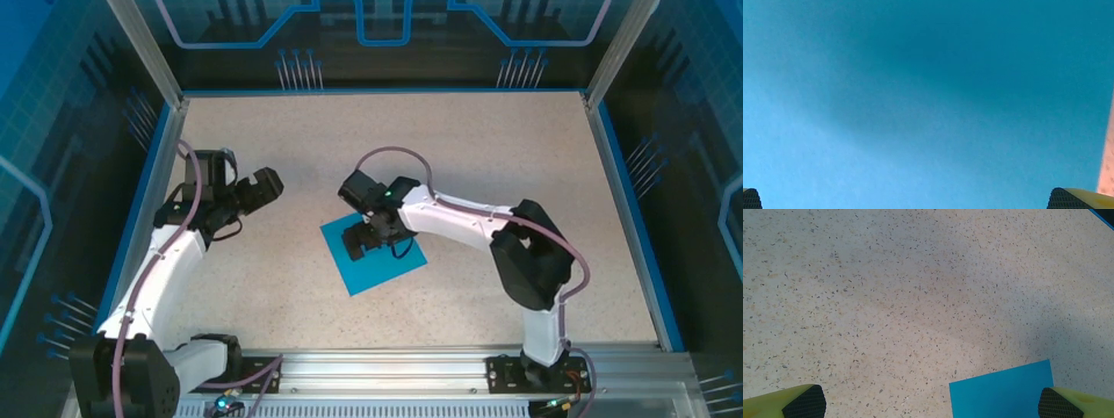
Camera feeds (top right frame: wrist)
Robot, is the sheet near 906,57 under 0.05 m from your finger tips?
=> no
